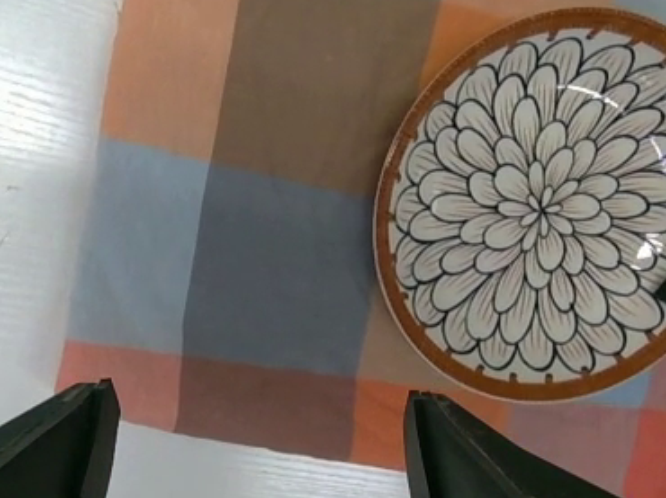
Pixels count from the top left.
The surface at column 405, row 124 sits 36.7 centimeters from the camera.
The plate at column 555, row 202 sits 40.5 centimeters from the camera.
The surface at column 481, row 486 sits 9.9 centimeters from the camera.
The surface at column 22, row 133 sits 32.9 centimeters from the camera.
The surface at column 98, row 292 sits 34.5 centimeters from the camera.
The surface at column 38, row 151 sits 33.2 centimeters from the camera.
